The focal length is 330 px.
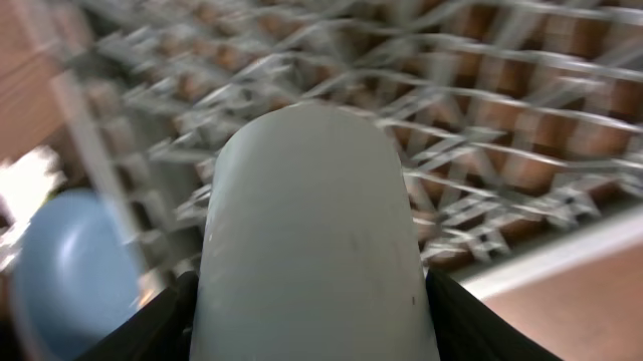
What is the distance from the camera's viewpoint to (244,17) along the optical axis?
32.2 centimetres

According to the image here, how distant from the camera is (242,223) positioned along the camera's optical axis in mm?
81

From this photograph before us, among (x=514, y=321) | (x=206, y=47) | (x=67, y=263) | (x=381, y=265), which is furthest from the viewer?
(x=67, y=263)

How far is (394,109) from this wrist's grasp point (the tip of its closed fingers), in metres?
0.213

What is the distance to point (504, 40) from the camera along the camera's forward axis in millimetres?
249

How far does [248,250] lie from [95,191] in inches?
15.90

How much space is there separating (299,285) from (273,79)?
0.271 meters

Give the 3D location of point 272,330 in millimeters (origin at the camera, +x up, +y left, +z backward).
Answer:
(-31, 9, -66)

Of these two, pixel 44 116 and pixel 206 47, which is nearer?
pixel 206 47

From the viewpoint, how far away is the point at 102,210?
1.199 feet

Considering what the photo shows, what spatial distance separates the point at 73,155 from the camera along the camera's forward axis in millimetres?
401

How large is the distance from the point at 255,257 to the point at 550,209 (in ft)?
0.845

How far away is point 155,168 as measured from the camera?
0.315 m

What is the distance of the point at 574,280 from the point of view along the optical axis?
0.845 feet

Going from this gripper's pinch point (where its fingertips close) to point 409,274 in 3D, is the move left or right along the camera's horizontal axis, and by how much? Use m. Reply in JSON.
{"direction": "right", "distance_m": 0.022}

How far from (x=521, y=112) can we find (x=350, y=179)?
22.8cm

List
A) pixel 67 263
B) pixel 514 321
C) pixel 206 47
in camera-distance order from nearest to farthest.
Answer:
pixel 514 321, pixel 206 47, pixel 67 263

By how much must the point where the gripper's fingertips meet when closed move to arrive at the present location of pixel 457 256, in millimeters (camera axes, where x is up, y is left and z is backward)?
(-29, -115, -173)

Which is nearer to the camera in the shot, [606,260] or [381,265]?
[381,265]

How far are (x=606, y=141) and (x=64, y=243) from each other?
55.2 cm

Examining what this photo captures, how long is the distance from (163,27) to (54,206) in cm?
22.9

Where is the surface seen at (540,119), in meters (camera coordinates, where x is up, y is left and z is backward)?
(0.045, -0.170, -0.248)

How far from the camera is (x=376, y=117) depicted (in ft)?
0.914

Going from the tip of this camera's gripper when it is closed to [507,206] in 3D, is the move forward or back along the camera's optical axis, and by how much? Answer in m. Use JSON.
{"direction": "forward", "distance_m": 0.158}

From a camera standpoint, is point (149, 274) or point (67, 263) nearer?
point (149, 274)

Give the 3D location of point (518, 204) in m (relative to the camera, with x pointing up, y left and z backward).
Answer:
(-0.020, -0.156, -0.252)

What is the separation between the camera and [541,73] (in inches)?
9.71
